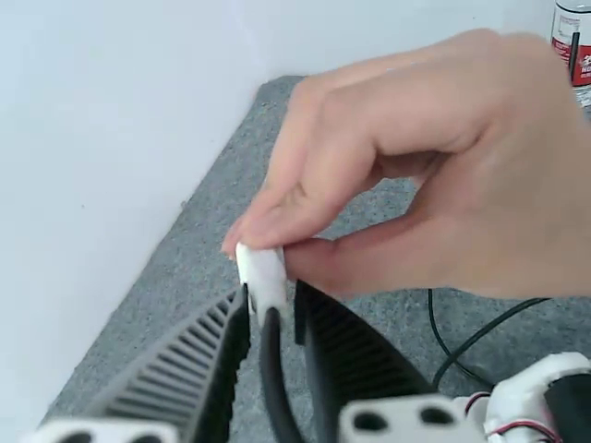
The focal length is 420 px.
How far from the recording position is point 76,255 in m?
0.501

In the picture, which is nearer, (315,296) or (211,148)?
(315,296)

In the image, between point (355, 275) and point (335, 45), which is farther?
point (335, 45)

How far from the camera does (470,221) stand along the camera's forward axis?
0.392 feet

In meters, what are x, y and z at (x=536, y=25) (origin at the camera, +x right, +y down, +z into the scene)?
(0.337, -0.276, 0.582)

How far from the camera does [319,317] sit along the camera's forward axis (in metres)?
0.108

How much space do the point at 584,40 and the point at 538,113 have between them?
479 mm

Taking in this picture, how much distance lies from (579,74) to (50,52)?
598 mm

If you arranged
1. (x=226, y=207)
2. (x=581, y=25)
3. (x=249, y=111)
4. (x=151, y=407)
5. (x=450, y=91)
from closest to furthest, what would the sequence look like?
1. (x=151, y=407)
2. (x=450, y=91)
3. (x=581, y=25)
4. (x=226, y=207)
5. (x=249, y=111)

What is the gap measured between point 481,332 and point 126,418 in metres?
0.372

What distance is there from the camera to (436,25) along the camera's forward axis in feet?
2.049

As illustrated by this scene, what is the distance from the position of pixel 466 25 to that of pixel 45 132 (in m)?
0.575

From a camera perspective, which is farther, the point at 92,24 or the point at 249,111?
the point at 249,111

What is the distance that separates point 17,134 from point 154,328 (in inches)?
10.16

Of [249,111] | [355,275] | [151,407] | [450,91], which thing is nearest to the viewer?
[151,407]

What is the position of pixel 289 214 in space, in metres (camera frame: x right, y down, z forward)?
(-0.002, -0.003, 0.124)

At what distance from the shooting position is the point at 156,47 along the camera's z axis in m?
0.560

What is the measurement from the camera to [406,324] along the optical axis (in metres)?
0.410

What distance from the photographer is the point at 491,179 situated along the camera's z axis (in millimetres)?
113

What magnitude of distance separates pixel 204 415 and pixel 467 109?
0.091 m

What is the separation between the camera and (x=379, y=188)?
0.527 meters

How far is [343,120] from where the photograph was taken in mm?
111

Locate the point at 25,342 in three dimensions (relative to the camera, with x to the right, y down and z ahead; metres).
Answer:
(-0.302, 0.134, 0.468)
